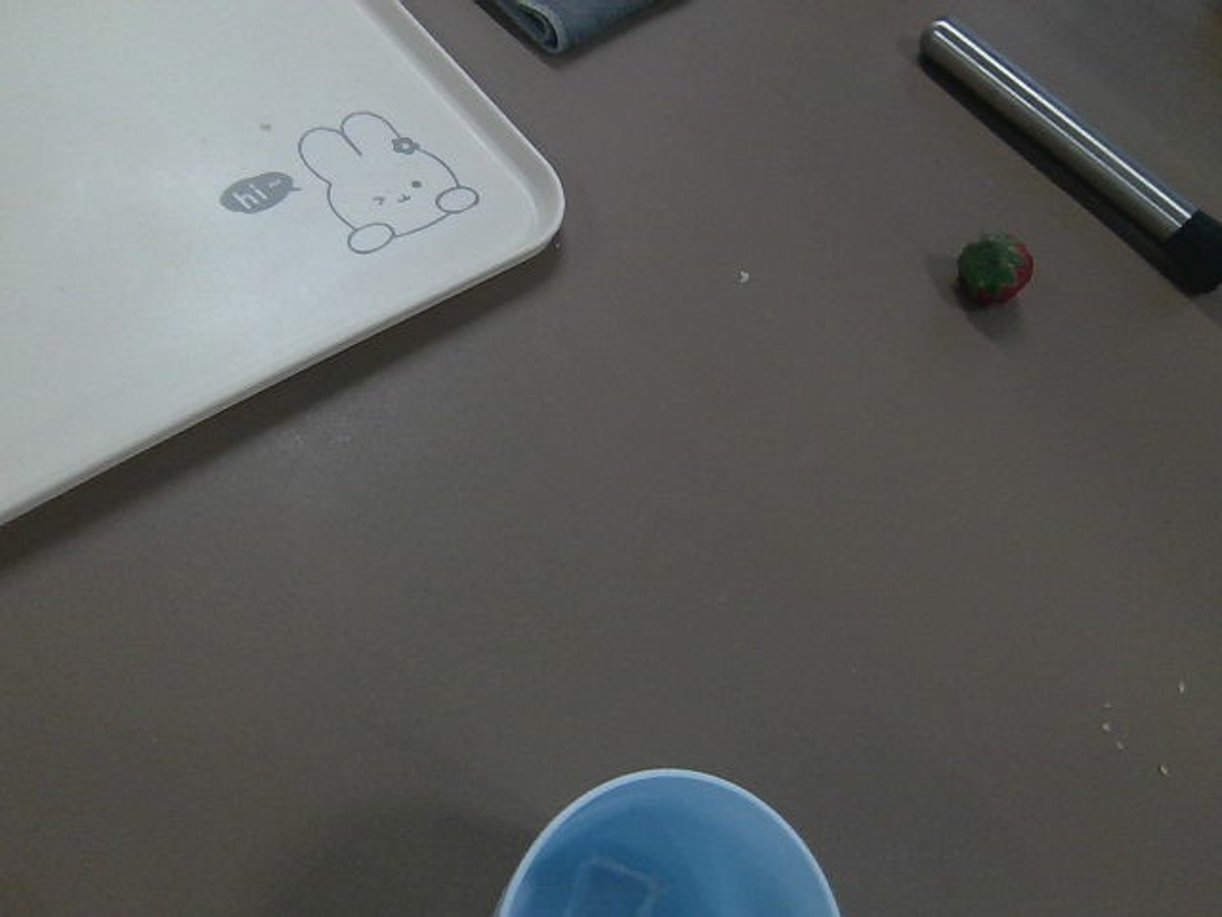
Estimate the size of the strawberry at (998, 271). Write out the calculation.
Real size ≈ 2.9 cm
Edges: (972, 245), (1018, 291)
Size in the image = √((1018 − 972)² + (291 − 245)²) = 65 px
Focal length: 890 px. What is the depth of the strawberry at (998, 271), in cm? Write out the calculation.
Depth = focal length × real size / size in the image = 890 × 2.9 / 65 = 39.7 cm
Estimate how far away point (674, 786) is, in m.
0.201
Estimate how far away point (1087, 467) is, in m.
0.387
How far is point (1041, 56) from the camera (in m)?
0.535
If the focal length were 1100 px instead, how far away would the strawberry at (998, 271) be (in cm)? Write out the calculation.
Depth = focal length × real size / size in the image = 1100 × 2.9 / 65 = 49.1 cm
